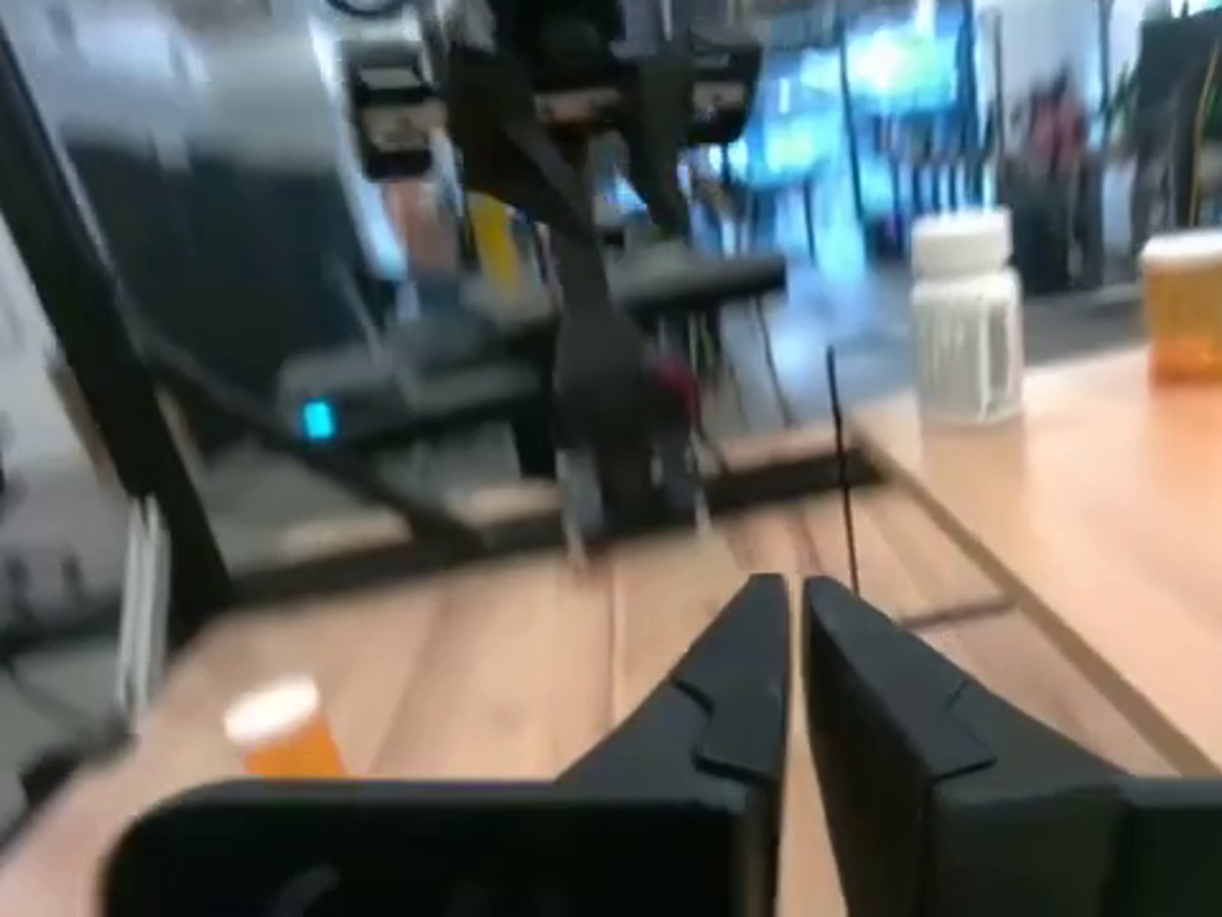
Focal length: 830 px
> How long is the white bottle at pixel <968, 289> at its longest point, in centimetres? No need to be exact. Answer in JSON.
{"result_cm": 10}
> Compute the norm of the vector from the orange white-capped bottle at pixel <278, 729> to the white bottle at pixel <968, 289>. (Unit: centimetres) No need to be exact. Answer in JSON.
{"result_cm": 39}
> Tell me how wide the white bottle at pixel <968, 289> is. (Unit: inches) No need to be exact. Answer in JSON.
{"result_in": 2}
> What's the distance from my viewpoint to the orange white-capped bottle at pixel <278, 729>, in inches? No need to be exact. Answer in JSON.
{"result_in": 16}
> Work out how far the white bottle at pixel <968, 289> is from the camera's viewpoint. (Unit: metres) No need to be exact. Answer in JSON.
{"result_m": 0.37}
